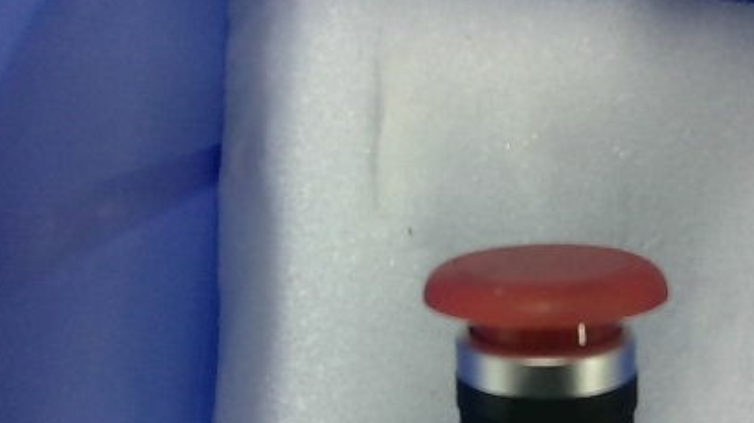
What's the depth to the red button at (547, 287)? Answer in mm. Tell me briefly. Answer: 139 mm or so.
